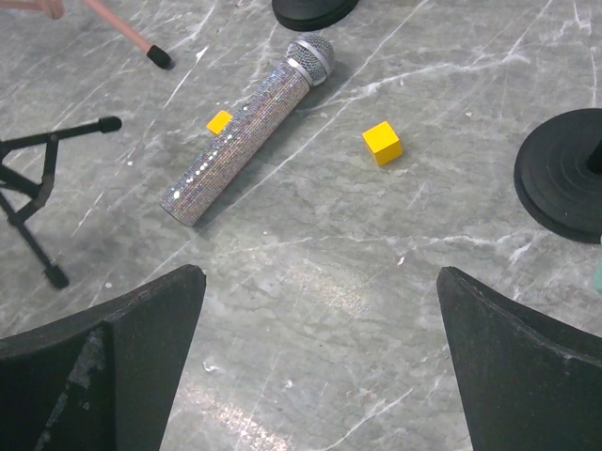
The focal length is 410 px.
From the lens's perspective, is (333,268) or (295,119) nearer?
(333,268)

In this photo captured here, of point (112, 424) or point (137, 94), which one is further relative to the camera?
point (137, 94)

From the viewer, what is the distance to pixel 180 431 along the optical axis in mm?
343

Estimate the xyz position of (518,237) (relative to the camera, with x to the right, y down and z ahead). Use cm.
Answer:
(17.3, 0.9, 31.1)

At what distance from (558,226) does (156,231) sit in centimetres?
37.0

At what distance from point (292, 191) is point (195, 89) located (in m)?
0.200

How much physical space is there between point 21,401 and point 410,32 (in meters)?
0.455

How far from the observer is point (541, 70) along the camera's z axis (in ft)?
1.175

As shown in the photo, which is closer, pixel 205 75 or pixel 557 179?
pixel 557 179

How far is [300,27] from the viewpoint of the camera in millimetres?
472

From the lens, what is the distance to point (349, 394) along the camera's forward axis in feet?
1.018

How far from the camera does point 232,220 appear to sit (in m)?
0.406

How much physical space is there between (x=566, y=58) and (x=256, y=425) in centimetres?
41.9

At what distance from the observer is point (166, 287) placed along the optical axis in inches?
4.86

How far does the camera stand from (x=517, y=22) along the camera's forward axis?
0.386 m

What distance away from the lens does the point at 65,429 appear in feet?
0.260

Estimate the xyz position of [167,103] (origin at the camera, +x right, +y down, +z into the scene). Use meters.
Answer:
(-0.158, -0.146, 0.501)

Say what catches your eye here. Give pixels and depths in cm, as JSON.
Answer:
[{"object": "glittery copper microphone", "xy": [247, 132], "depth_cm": 39.3}]
